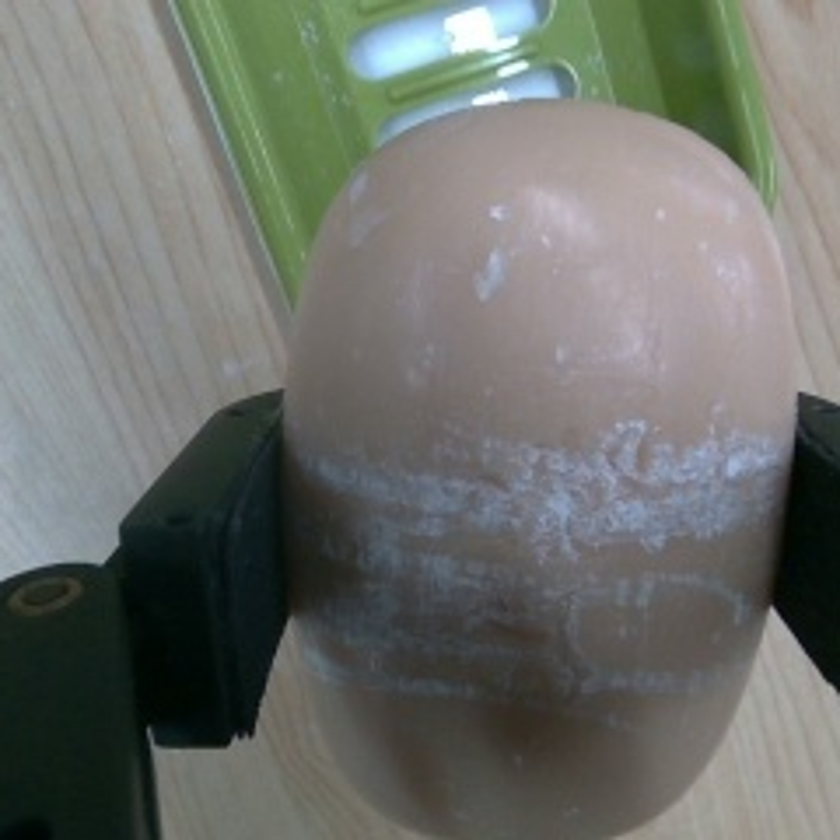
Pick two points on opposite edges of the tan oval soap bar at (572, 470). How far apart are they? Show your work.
Actual size ≈ 4.9 cm
Edge pixels: (288, 470), (789, 470)
Size in pixels = 789 − 288 = 501 px
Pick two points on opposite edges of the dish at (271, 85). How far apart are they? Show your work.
Actual size ≈ 8.9 cm
Edge pixels: (229, 154), (746, 45)
Size in pixels = √((746 − 229)² + (154 − 45)²) = 528 px
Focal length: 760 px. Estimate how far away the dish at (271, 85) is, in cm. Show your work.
Depth = focal length × actual size ÷ size in pixels = 760 × 8.9 ÷ 528 = 12.8 cm
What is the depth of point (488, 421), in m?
0.065
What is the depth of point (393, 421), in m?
0.067
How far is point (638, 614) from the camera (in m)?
0.068
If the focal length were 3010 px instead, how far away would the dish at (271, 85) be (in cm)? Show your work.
Depth = focal length × actual size ÷ size in pixels = 3010 × 8.9 ÷ 528 = 50.7 cm
